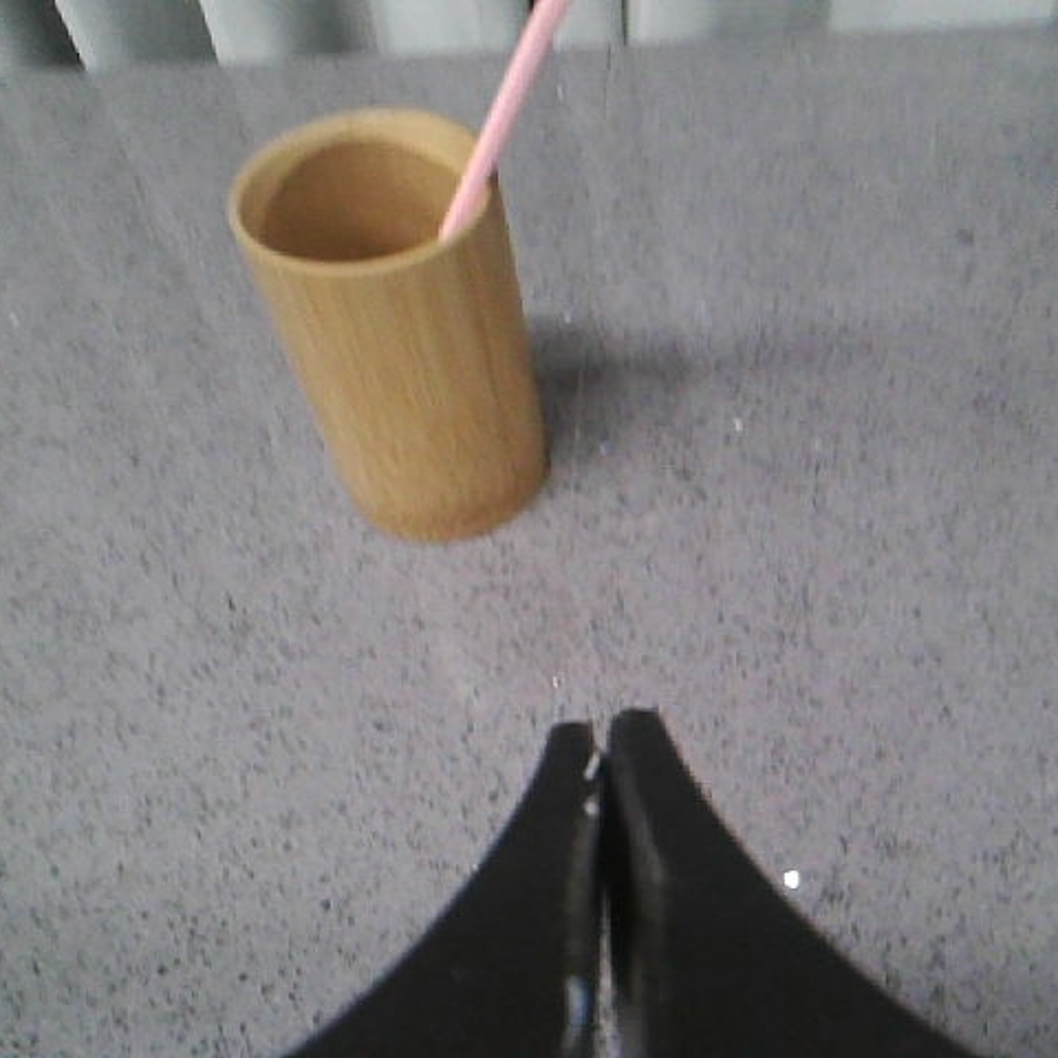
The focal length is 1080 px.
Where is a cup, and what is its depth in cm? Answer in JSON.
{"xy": [397, 320], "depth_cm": 31.1}
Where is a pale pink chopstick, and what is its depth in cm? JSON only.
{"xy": [514, 76], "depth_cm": 29.1}
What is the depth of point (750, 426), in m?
0.424
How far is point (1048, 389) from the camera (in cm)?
42.5
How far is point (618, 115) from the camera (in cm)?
57.0
